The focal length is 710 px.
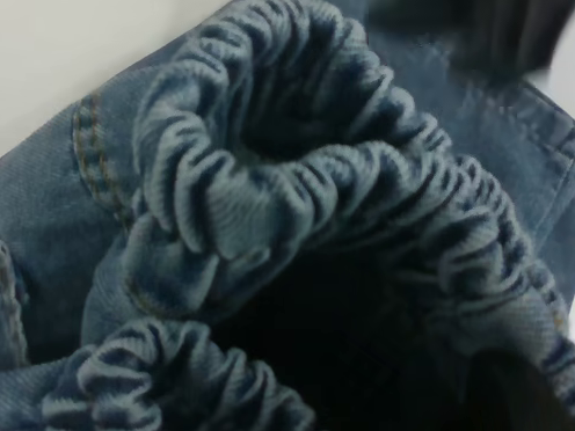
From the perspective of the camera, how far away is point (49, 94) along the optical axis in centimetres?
35.4

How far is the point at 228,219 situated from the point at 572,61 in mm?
339

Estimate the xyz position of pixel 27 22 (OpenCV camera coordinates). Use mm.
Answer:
(-131, -97, 360)

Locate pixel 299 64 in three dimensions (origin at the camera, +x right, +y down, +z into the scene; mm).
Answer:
(2, -30, 141)

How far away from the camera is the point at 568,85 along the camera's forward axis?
0.40m

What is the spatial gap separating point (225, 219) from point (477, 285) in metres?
0.04

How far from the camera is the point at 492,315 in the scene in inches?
4.81

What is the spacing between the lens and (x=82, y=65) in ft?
1.18

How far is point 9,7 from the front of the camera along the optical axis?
0.36 metres

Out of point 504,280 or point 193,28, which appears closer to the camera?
point 504,280

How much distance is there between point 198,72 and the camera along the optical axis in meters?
0.14

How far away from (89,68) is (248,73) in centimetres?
24.3

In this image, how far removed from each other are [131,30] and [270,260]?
0.28 meters

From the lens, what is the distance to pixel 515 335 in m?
0.12

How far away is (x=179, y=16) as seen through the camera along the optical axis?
370 millimetres

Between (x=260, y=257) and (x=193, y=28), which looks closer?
(x=260, y=257)

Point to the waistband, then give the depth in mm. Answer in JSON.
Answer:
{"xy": [281, 190], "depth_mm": 115}
